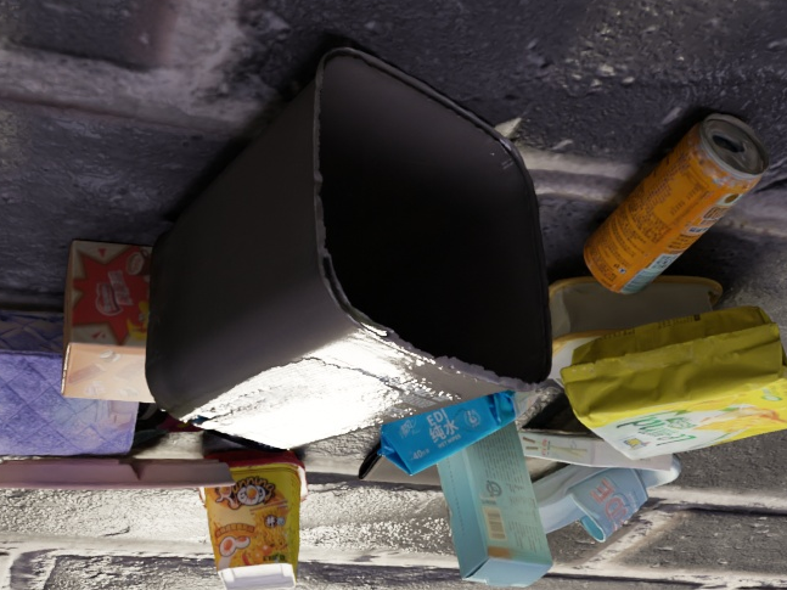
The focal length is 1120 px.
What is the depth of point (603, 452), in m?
1.085
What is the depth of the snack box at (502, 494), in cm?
108.2
